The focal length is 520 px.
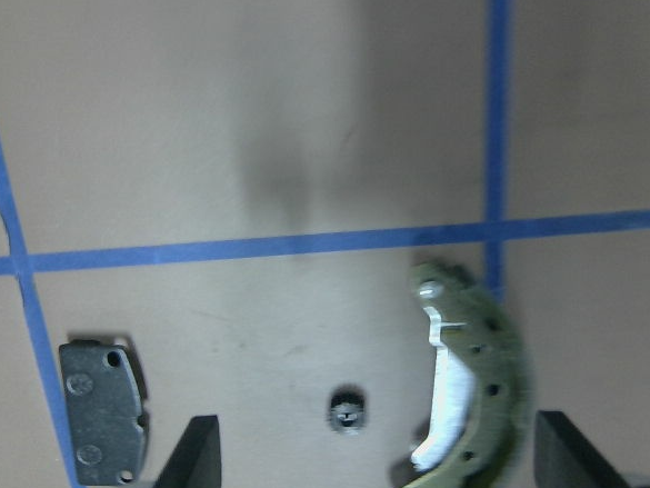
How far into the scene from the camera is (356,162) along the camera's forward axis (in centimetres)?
24.9

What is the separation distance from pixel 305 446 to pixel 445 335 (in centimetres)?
10.9

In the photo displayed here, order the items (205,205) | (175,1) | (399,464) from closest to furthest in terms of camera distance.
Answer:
1. (175,1)
2. (205,205)
3. (399,464)

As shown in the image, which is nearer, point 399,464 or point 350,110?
point 350,110

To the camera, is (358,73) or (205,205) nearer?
(358,73)

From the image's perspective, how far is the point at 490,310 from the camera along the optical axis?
240 mm

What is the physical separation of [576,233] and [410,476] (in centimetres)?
16.7

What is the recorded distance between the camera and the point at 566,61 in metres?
0.23

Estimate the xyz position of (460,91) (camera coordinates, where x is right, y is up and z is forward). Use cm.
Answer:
(6.3, 7.1, 23.7)

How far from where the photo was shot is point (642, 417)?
0.29m

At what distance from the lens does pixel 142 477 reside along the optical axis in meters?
0.31

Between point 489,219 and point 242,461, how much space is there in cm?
19.7

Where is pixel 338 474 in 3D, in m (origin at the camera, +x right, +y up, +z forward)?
(0.008, -0.135, 0.304)

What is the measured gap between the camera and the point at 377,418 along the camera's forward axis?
0.29 m

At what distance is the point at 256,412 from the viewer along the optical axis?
293mm

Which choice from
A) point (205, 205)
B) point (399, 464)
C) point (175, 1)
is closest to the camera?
point (175, 1)

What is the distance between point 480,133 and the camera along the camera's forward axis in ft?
0.80

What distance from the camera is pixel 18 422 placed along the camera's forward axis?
0.980 ft

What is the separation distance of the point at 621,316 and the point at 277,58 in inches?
8.61

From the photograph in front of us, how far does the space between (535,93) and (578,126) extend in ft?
0.09

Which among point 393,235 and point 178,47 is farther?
point 393,235

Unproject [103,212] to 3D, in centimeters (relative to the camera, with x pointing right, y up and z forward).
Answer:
(-11.1, 1.6, 26.1)

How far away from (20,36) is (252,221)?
13.5cm
